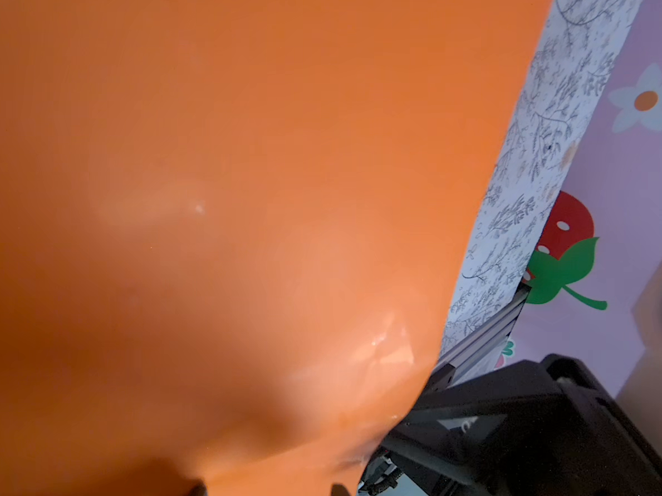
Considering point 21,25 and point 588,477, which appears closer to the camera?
point 21,25

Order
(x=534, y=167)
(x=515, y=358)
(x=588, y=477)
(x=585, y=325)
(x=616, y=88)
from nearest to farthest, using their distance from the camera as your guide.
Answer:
(x=588, y=477) < (x=534, y=167) < (x=616, y=88) < (x=585, y=325) < (x=515, y=358)

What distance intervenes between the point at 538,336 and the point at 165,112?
2.236ft

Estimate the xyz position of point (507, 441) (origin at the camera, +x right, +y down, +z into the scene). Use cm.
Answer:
(7.6, 8.1, 17.2)

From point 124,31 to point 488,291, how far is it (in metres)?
0.482

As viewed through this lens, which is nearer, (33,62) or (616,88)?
(33,62)

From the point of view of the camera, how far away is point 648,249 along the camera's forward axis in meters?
0.516

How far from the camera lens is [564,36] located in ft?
1.074

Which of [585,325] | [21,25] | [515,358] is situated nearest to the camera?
[21,25]

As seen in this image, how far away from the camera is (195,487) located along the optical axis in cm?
8.2

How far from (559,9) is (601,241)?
1.109 feet

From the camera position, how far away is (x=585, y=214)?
1.805 feet

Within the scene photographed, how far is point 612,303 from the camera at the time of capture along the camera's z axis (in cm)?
55.2

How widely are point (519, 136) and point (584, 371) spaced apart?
0.210 m

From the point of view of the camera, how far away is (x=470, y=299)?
438 mm

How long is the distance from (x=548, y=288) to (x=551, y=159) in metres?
0.234

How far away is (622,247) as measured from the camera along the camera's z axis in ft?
1.744

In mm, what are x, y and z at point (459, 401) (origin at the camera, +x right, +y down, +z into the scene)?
(50, 59, 155)

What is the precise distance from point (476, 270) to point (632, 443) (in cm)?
26.3

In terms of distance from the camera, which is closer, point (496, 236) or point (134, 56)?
point (134, 56)

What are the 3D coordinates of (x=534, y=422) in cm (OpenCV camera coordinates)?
(8.4, 7.0, 16.7)

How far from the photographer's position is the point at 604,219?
53.8 cm

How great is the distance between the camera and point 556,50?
32.8 centimetres
